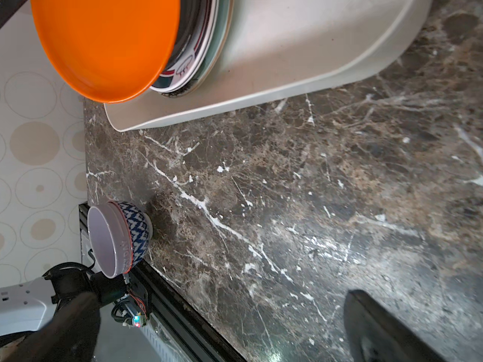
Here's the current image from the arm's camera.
How far to go forward till I'm level with the orange plate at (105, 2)?
0.188 m

lateral offset of the orange plate from the gripper fingers?
0.096 m left

Report the orange plate's offset above or below the gripper's aim line in the tool frame.
0.103 m up

